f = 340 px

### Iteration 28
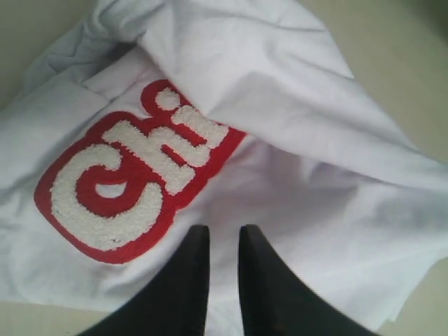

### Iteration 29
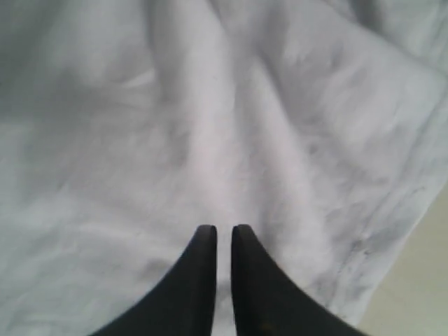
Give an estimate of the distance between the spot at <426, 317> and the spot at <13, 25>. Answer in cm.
25.9 centimeters
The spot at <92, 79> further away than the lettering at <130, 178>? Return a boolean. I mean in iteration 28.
true
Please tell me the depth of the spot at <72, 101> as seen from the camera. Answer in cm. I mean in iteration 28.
24.5 centimeters
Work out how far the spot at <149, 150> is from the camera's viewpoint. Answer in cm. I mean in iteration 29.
17.7 centimeters
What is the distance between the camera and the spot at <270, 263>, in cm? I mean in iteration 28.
9.0 centimeters
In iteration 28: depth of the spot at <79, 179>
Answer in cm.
21.6 centimeters
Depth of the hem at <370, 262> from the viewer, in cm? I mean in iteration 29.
17.8 centimeters
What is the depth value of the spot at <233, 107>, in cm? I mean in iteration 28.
23.1 centimeters
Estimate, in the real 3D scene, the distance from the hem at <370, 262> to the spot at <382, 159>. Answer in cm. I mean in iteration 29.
5.3 centimeters
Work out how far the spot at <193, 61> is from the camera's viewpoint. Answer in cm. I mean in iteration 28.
21.9 centimeters
